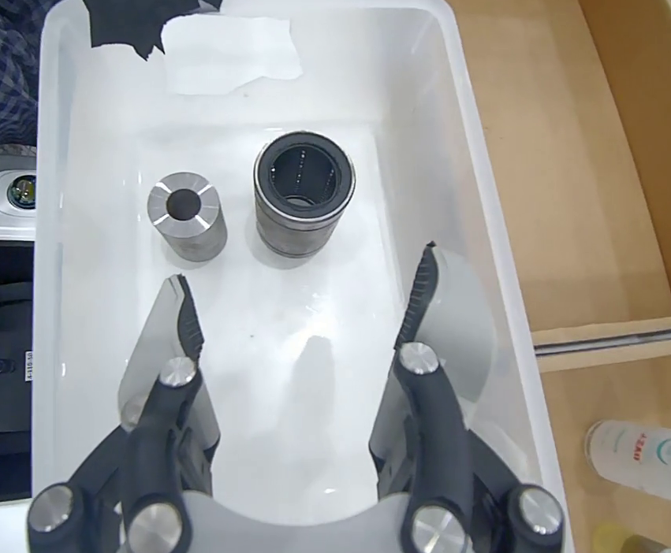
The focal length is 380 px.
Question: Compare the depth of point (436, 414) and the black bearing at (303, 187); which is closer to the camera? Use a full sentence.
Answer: Of point (436, 414) and the black bearing at (303, 187), the camera is closer to point (436, 414).

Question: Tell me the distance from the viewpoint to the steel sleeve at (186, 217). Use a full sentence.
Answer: From the viewpoint of this photo, the steel sleeve at (186, 217) is 20.4 centimeters away.

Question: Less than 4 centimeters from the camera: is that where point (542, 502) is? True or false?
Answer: false

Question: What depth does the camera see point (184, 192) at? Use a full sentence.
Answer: In camera coordinates, point (184, 192) has a depth of 19.7 centimeters.

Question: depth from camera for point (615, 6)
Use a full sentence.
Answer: From where the picture was taken, point (615, 6) is about 30.7 centimeters away.

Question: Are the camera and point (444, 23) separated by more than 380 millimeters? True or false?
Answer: false

